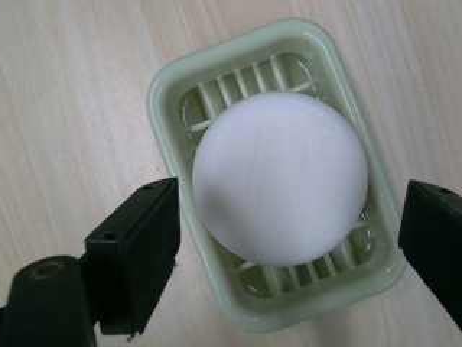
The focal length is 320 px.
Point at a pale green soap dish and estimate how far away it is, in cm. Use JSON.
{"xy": [282, 58], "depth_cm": 15.1}
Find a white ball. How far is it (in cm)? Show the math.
Location: (279, 172)
Edges: (192, 179), (367, 179)
Size in the image = 367 - 192 = 175 px
Real size ≈ 6.4 cm
Depth = focal length × real size / size in the image = 320 × 6.4 / 175 = 11.7 cm
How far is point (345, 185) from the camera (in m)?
0.111
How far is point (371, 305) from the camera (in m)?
0.163
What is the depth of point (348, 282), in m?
0.134
